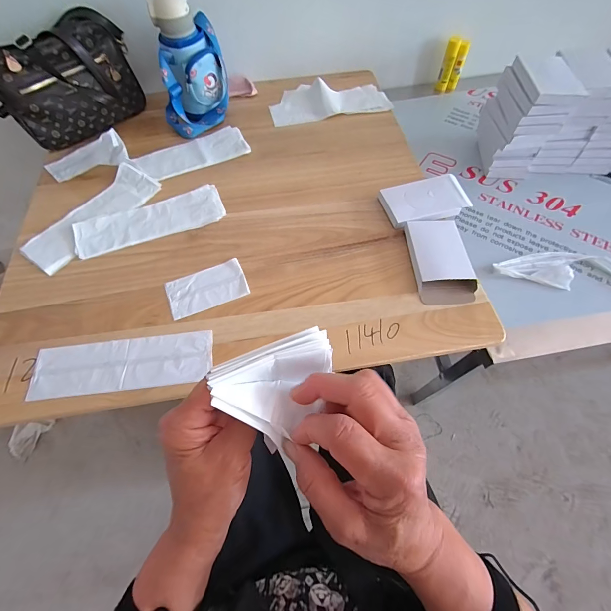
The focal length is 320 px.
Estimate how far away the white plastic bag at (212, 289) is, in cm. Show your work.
Edges: (168, 302), (244, 274)
Real size ~ 13.2 cm
Size in pixels = sqrt((244 - 168)**2 + (302 - 274)**2) = 81 px
Depth = focal length * real size / size in pixels = 320 * 13.2 / 81 = 52.1 cm
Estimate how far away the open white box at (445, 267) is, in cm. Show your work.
Edges: (431, 220), (452, 304)
Real size ~ 14.2 cm
Size in pixels = sqrt((452 - 431)**2 + (304 - 220)**2) = 87 px
Depth = focal length * real size / size in pixels = 320 * 14.2 / 87 = 52.2 cm
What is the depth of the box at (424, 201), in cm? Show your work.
Edges: (384, 210), (465, 193)
Real size ~ 15.4 cm
Size in pixels = sqrt((465 - 384)**2 + (210 - 193)**2) = 83 px
Depth = focal length * real size / size in pixels = 320 * 15.4 / 83 = 59.4 cm
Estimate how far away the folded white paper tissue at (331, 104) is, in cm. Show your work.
Edges: (269, 111), (385, 93)
Real size ~ 27.5 cm
Size in pixels = sqrt((385 - 269)**2 + (111 - 93)**2) = 117 px
Depth = focal length * real size / size in pixels = 320 * 27.5 / 117 = 75.2 cm
